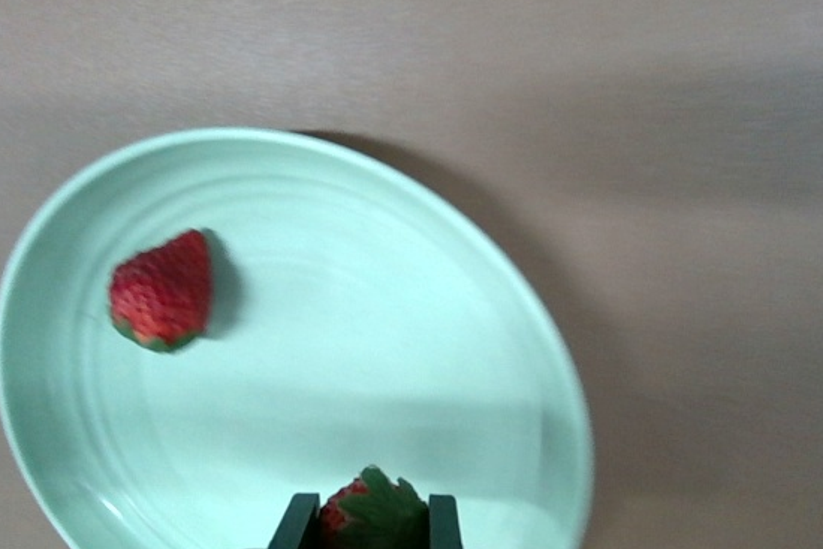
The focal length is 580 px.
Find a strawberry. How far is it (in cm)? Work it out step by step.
Position in the image: (159, 293)
Endpoints: (112, 321), (210, 277)
Size in the image = sqrt((210 - 112)^2 + (321 - 277)^2) = 107 px
Real size: about 3.2 cm
Depth = focal length * real size / size in the image = 580 * 3.2 / 107 = 17.3 cm
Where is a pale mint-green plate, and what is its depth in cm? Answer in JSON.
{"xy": [379, 335], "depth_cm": 19.0}
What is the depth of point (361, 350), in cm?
19.4
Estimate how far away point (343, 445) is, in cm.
20.9
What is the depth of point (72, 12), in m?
0.179
